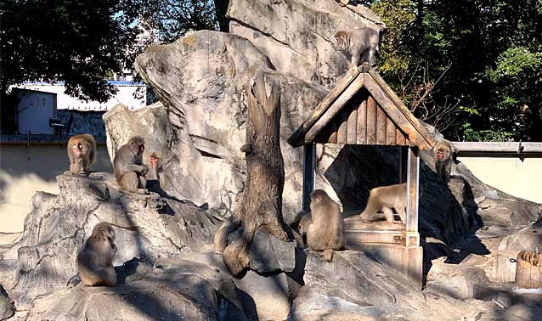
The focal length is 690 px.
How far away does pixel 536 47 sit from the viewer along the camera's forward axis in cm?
2127

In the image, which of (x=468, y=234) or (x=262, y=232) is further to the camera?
(x=468, y=234)

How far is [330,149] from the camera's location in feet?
43.2

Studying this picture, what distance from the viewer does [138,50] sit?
67.7 feet

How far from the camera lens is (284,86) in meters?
13.0

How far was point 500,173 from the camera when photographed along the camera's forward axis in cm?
1870

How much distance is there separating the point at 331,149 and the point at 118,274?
585cm

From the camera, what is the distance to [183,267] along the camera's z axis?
8.45 metres

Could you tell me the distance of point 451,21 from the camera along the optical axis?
23.0 m

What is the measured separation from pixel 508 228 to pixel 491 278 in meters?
4.05

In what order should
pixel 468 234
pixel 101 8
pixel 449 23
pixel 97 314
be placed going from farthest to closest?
pixel 449 23 > pixel 101 8 > pixel 468 234 > pixel 97 314

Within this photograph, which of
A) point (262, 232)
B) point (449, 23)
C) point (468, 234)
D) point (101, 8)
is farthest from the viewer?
point (449, 23)

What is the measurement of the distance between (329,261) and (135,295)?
9.82 feet

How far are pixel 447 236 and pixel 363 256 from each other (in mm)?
4803

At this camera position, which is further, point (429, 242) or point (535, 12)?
point (535, 12)

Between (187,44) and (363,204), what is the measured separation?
460 centimetres

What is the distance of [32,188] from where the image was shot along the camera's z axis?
1559cm

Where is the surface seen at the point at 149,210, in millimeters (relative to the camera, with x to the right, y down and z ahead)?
(-1804, 741, 10344)

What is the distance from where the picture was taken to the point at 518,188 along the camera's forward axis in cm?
1867

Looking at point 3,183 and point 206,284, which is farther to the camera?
point 3,183

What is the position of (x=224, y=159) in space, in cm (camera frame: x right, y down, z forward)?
(-88, -2, 1315)

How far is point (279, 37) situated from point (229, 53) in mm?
1399

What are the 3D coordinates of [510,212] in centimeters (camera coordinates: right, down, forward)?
(566, 124, 1642)
